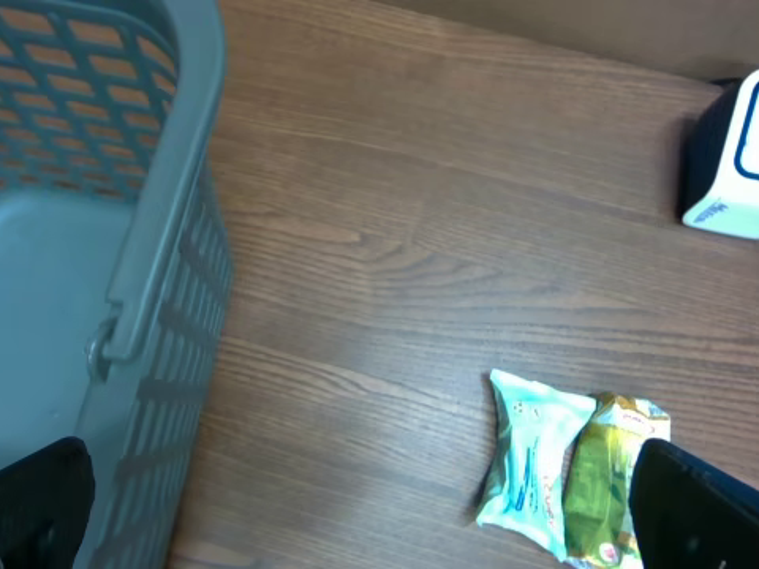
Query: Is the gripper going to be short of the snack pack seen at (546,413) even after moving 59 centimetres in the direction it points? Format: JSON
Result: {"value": false}
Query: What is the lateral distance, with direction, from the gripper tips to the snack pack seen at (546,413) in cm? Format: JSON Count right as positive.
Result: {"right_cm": 15.6}
